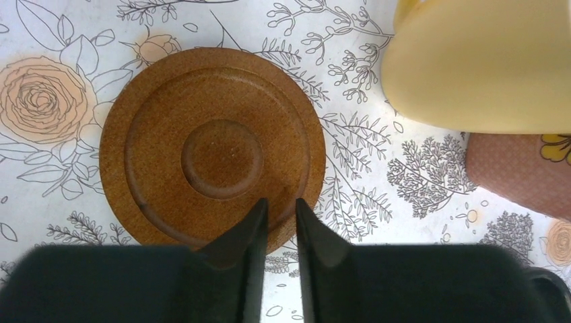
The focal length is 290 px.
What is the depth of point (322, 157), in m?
0.16
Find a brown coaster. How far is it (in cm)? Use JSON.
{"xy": [213, 145], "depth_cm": 14.6}
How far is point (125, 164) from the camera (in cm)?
13.2
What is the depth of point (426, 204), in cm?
19.1
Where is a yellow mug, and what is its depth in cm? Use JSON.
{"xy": [477, 66], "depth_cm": 10.7}
